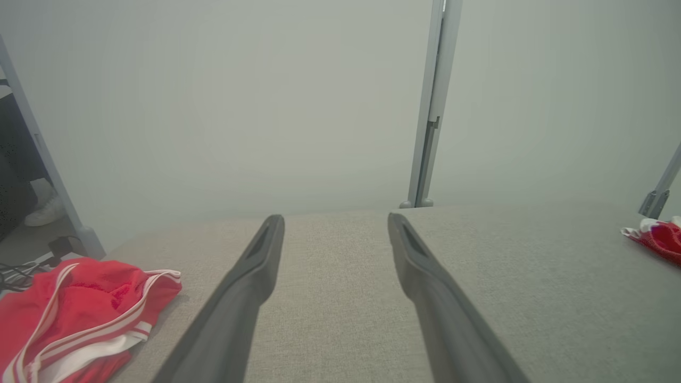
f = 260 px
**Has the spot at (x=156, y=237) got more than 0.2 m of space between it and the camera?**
Yes

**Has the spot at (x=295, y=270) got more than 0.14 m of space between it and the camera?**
Yes

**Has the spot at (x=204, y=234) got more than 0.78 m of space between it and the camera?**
No

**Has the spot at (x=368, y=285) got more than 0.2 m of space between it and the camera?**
Yes

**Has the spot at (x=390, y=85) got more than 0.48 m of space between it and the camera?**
Yes

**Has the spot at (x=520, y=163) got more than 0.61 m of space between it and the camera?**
Yes

